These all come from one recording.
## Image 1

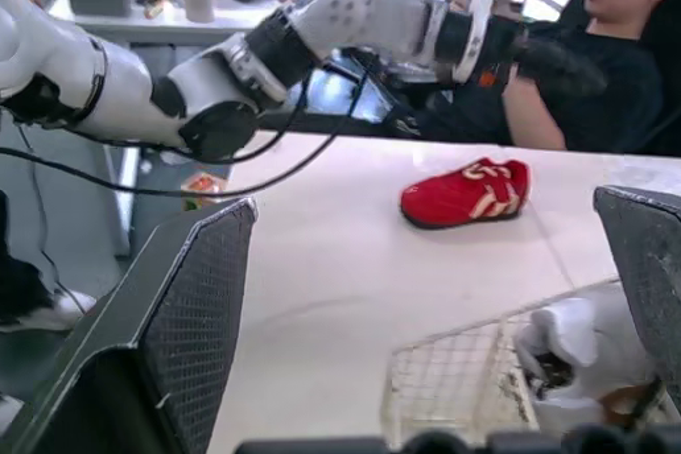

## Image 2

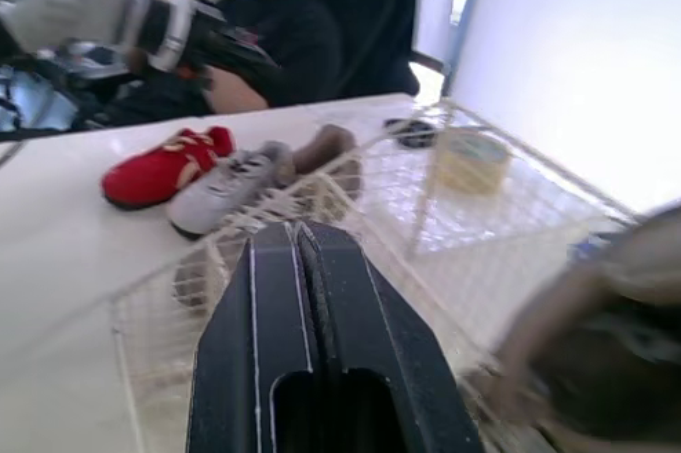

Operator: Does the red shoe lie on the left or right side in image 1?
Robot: right
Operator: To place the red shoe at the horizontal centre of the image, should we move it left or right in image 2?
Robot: right
